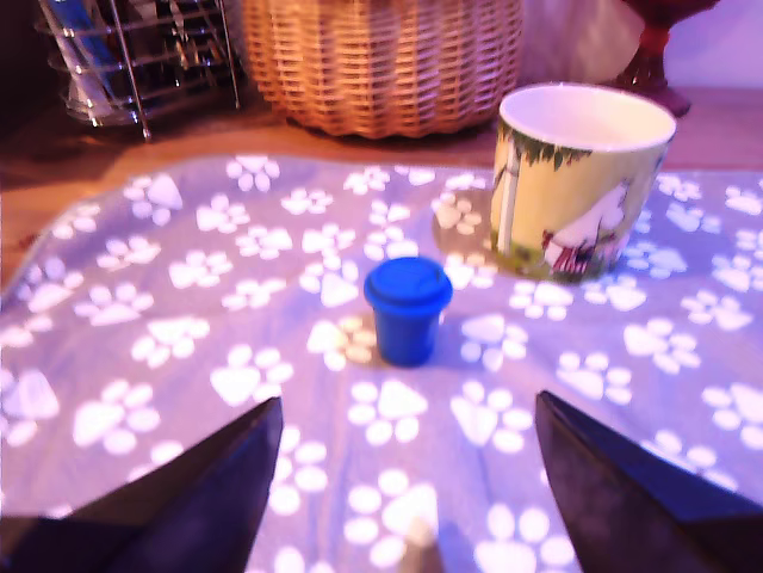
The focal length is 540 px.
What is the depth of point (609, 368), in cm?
23.3
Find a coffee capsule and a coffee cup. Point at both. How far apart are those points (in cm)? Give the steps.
Coffee capsule: at (409, 308), depth: about 20.8 cm
Coffee cup: at (578, 178), depth: about 24.1 cm
Offset in the image plane: about 9.6 cm
Depth offset = 24.1 - 20.8 = 3.3 cm
Distance = sqrt(offset in the image plane^2 + depth offset^2) = sqrt(9.6^2 + 3.3^2) = 10.2 cm
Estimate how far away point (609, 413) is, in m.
0.213
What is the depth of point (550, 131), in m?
0.302
